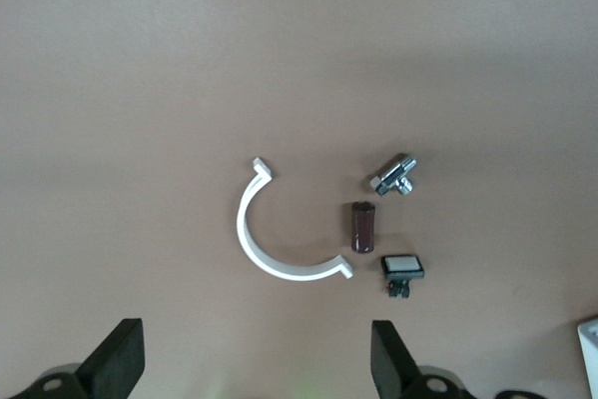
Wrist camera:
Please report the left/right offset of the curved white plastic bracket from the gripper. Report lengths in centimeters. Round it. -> 8 cm to the right
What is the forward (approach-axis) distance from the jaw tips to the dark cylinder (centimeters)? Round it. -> ~31 cm
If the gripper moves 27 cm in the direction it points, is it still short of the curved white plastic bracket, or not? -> yes
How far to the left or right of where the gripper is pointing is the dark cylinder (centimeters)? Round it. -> 11 cm to the right
